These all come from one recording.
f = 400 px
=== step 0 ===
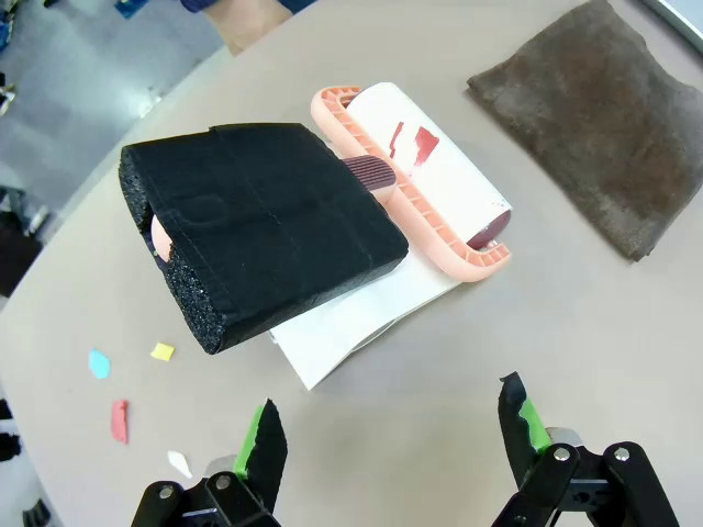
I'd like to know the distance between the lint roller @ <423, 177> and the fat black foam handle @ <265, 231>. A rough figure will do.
Just about 4in.
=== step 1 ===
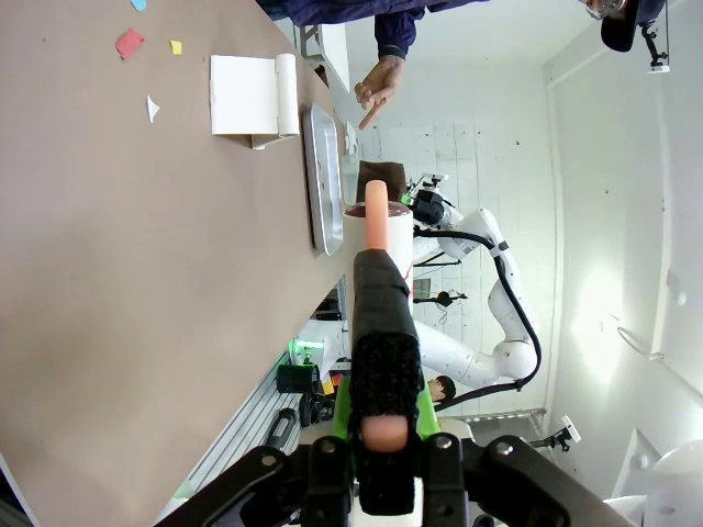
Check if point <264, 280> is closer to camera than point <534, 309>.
Yep
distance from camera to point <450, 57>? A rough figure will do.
Maybe 134in.
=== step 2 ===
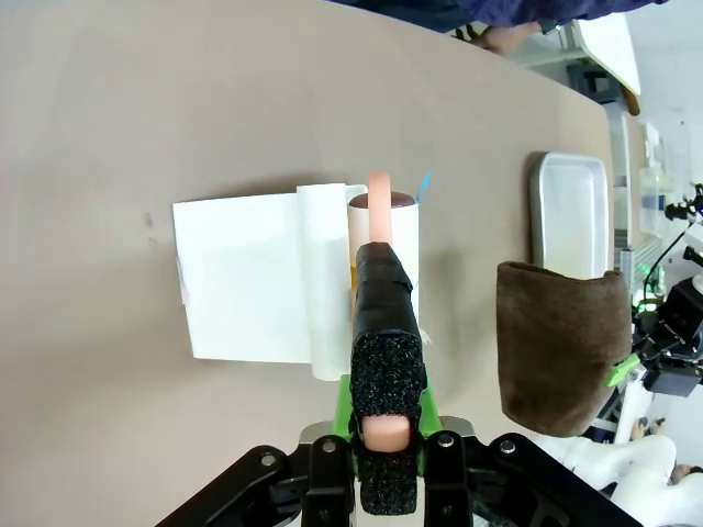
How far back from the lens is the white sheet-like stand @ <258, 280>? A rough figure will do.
Roughly 9in from the viewpoint.
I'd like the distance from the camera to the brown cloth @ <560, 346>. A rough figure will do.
Close to 12in.
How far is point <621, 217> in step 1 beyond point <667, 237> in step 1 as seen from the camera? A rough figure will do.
Point <621, 217> in step 1 is 22in farther back.
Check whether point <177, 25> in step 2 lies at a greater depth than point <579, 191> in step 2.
Nope
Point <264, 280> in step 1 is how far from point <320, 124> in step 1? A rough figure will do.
About 23in.
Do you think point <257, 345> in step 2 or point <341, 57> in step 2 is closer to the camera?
It's point <257, 345> in step 2.
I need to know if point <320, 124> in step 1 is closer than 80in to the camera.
Yep
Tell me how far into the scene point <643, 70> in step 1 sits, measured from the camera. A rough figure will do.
Close to 68in.
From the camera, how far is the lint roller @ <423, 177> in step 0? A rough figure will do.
Its depth is about 8in.
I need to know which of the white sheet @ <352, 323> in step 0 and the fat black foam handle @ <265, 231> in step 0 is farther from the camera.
I think the white sheet.
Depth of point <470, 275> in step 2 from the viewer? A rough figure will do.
About 17in from the camera.
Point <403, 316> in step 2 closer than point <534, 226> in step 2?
Yep
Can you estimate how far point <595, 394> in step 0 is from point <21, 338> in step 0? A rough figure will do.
Just about 19in.
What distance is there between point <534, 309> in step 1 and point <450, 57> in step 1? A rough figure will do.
About 104in.
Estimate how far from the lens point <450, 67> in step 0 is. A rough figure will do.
The depth is 10in.
